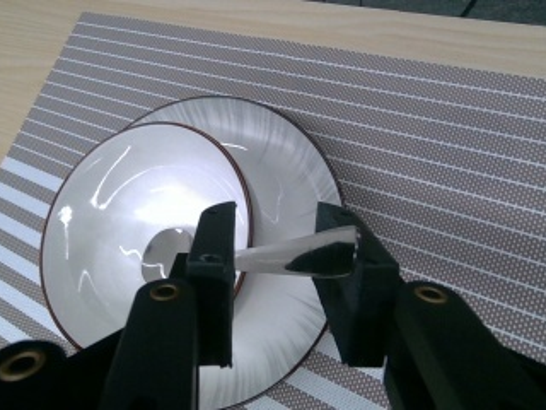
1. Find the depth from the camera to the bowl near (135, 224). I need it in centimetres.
21.0 centimeters.
